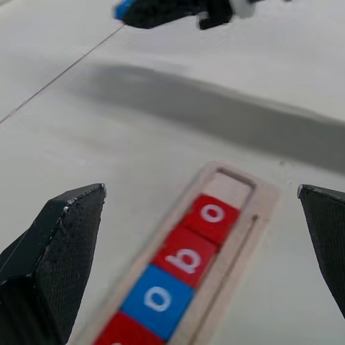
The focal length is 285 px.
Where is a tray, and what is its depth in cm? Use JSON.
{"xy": [263, 216], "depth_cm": 20.1}
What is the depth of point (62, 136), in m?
0.237
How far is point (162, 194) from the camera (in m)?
0.211
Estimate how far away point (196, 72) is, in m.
0.296
